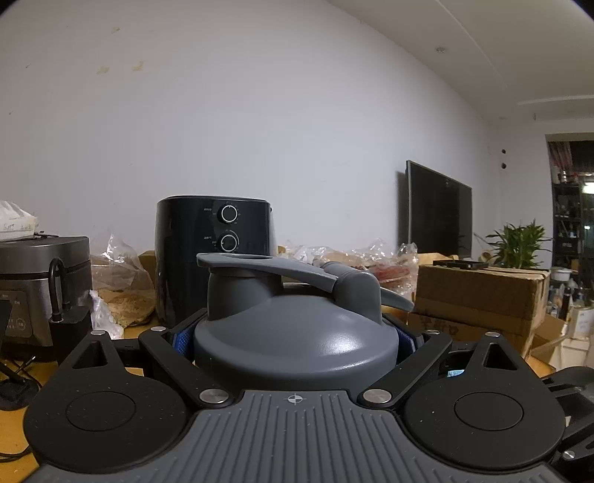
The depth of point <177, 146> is 84.6 cm.
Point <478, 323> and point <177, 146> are 97.2 cm apart.
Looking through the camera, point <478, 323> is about 35.3 cm away.
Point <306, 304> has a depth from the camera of 9.5 cm.
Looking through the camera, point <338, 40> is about 118.8 cm away.
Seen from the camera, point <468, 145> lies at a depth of 202.0 cm.
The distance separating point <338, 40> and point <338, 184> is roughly 85.7 cm.
